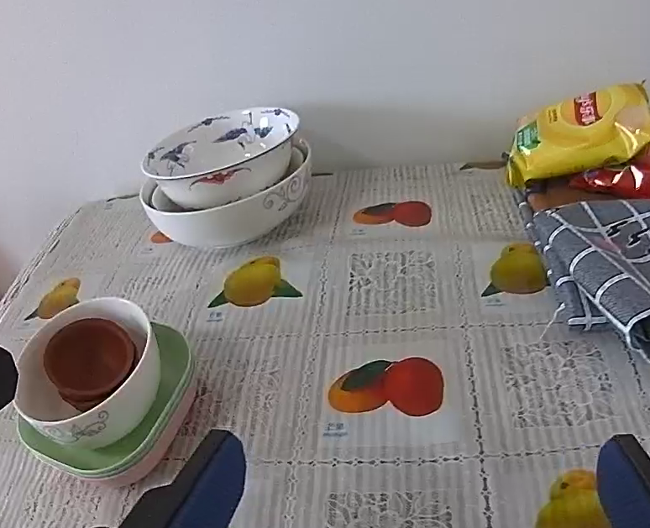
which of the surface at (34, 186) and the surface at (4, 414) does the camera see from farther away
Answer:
surface at (34, 186)
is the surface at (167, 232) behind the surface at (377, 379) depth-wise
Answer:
yes
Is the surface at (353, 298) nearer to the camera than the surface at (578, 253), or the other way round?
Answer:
surface at (578, 253)
